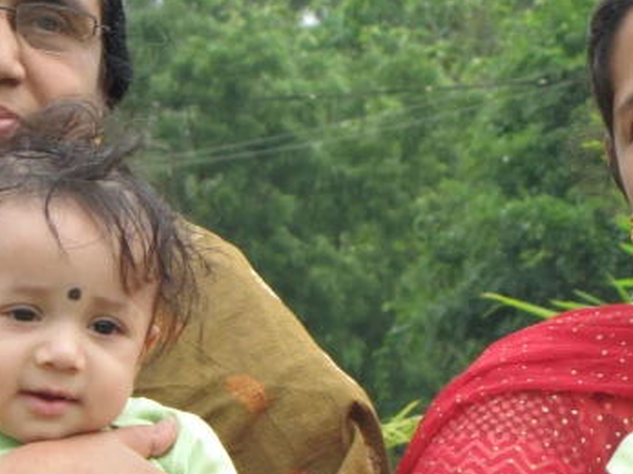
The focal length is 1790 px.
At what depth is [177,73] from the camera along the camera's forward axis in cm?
2356

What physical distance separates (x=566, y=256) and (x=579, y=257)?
0.13 metres

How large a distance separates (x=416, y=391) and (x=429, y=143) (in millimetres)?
4682

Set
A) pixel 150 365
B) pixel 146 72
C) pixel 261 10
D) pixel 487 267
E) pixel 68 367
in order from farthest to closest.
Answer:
pixel 261 10
pixel 487 267
pixel 146 72
pixel 150 365
pixel 68 367

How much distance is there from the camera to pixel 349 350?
23.2m

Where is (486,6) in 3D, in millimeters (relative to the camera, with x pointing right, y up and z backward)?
(2683, 3652, -28251)

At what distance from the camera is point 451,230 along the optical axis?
65.8ft

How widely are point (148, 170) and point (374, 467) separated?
802 mm

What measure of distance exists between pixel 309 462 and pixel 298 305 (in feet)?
66.5

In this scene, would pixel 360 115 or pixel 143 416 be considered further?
pixel 360 115

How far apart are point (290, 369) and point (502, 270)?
578 inches

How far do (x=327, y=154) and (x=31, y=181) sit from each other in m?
22.1

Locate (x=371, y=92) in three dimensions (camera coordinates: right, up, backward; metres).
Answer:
(0.76, 2.00, -24.70)

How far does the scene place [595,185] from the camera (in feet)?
12.5

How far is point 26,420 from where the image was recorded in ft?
8.88

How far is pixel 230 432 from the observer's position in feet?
10.9

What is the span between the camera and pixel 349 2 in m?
28.4

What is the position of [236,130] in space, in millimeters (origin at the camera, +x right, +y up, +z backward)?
(-1065, 1421, -23987)

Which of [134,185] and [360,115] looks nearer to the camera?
[134,185]

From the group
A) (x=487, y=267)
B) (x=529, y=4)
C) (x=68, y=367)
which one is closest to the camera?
(x=68, y=367)

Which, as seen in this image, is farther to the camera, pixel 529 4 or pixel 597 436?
pixel 529 4

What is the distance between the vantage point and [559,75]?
1867 cm

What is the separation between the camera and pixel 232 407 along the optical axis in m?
3.35
